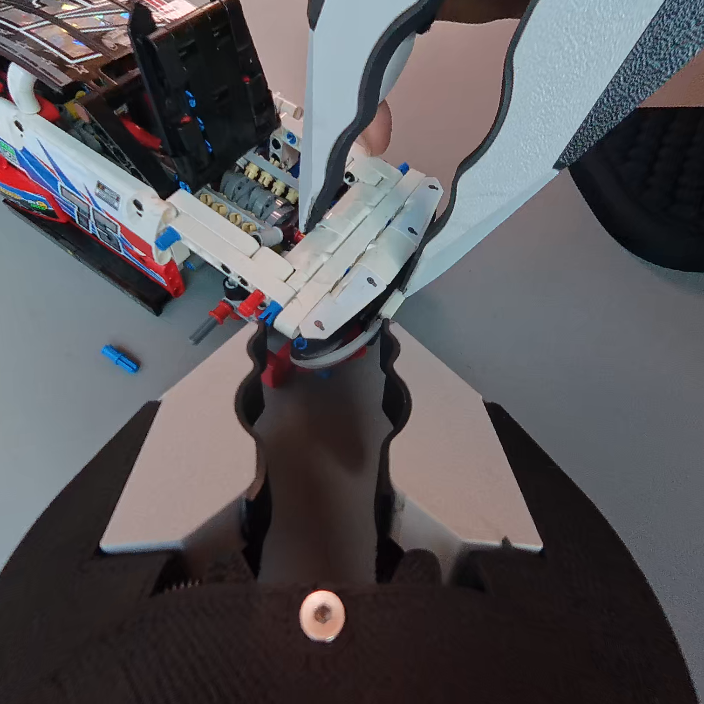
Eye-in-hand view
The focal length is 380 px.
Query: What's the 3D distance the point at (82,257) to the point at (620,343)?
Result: 26.9 cm
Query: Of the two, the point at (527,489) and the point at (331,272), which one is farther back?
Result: The point at (331,272)
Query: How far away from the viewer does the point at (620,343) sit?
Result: 20.7 cm
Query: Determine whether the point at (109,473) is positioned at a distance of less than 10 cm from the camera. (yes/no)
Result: Yes
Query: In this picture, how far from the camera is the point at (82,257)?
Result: 16.4 cm
